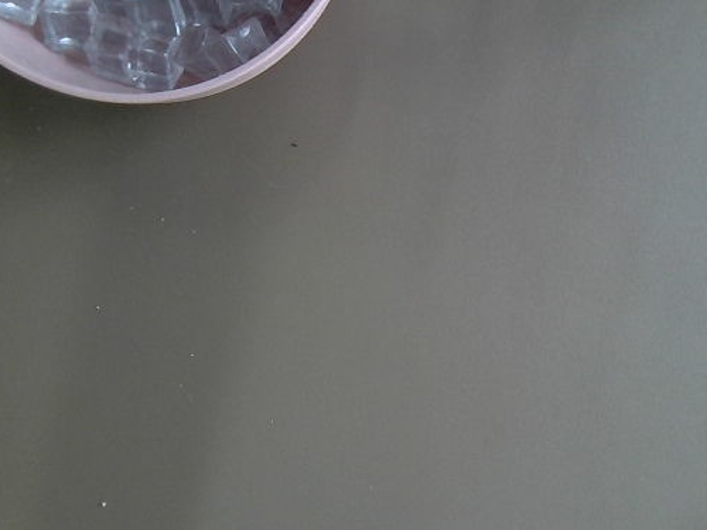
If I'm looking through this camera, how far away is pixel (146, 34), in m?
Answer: 0.320 m
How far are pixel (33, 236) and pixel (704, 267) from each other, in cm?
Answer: 38.4 cm
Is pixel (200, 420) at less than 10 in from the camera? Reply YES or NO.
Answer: NO
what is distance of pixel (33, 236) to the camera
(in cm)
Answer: 38.1 cm
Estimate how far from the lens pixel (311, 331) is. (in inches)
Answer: 14.9 in
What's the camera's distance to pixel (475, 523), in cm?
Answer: 37.9 cm
